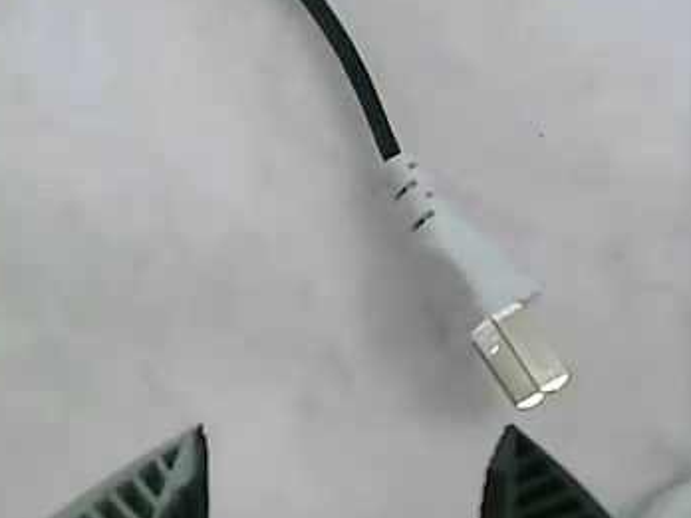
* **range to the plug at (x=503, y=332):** 163 millimeters
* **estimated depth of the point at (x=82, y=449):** 172 millimeters
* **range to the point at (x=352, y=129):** 185 millimeters
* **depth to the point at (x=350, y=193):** 183 millimeters
